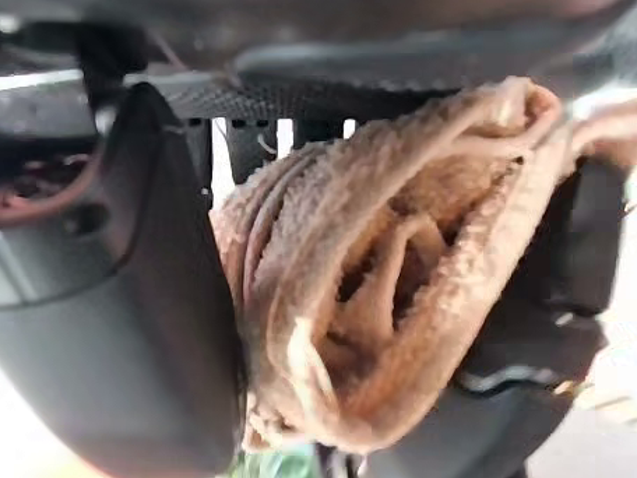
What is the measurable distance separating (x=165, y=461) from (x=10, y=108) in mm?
65

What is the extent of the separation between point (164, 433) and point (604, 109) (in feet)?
0.389

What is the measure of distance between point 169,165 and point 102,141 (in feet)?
0.036

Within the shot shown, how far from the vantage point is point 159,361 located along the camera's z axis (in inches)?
2.47

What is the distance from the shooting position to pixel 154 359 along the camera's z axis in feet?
0.203

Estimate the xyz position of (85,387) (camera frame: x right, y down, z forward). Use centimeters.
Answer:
(-3.5, 2.2, 6.2)

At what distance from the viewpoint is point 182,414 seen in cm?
7.0

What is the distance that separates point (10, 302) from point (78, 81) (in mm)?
29

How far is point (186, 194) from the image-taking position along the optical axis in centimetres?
6.4

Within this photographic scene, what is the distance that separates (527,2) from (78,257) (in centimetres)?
6.1

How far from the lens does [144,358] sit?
0.061 metres

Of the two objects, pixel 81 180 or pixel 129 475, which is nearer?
pixel 81 180

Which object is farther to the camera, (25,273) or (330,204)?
(330,204)

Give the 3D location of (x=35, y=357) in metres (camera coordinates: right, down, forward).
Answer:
(-0.040, 0.017, 0.057)

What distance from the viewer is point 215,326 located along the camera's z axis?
0.234ft

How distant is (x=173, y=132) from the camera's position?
0.061 metres

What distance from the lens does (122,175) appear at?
5.0 centimetres

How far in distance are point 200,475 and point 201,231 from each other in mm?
53

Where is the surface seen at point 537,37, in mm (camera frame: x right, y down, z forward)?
(28, -26, 56)

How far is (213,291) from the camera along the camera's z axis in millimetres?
70
